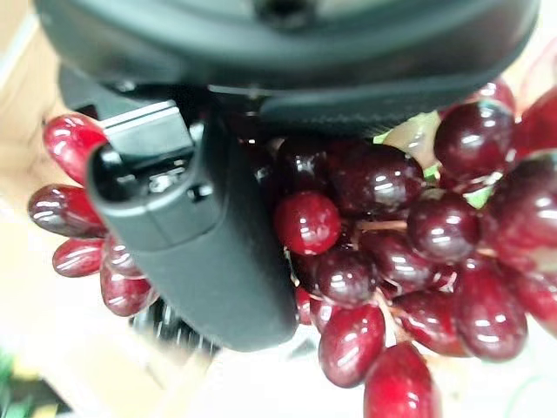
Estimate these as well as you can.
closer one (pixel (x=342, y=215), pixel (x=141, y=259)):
pixel (x=141, y=259)
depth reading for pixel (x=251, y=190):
0.068 meters
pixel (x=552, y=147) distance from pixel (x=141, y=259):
0.113 meters
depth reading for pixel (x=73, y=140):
0.095 meters
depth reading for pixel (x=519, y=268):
0.070 meters
